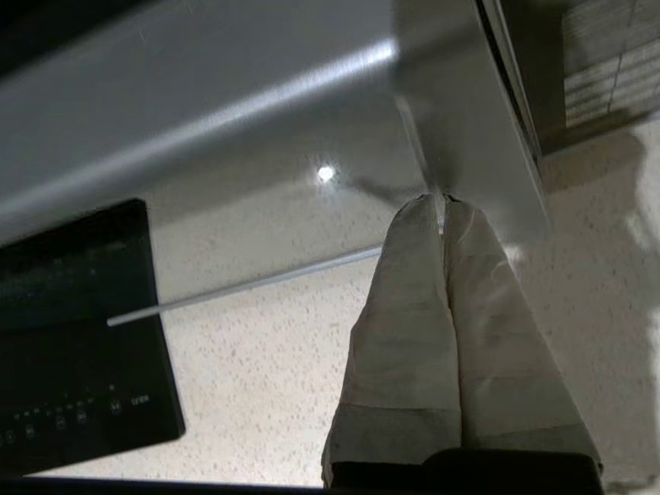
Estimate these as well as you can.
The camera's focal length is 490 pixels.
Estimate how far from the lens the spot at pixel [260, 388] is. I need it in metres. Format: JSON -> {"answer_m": 0.434}
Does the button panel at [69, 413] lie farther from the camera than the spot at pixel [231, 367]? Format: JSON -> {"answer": true}
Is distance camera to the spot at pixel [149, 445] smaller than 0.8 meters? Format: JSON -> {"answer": true}
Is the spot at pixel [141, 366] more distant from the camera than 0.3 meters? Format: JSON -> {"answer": true}
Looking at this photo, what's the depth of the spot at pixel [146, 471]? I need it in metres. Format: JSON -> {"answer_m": 0.493}
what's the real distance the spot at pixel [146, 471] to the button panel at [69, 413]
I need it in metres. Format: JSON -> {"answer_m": 0.117}
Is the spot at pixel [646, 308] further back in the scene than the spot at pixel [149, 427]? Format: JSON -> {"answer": false}
